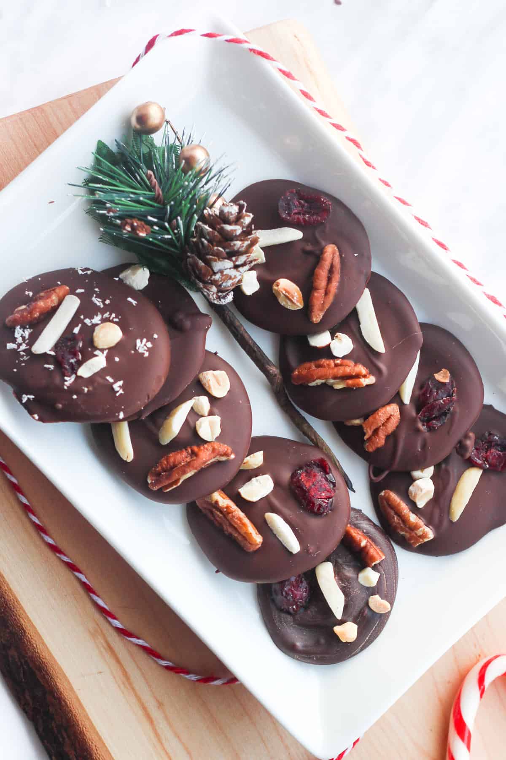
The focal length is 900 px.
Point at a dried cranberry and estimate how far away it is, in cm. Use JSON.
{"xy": [436, 400], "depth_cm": 30.1}
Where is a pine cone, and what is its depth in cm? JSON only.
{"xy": [222, 250], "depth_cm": 26.5}
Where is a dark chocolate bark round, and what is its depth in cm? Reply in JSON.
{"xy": [281, 505], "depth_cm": 29.2}
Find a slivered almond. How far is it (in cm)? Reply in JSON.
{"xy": [370, 322], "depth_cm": 29.9}
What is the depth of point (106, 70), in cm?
35.4
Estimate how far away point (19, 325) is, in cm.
27.1
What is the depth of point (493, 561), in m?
0.31
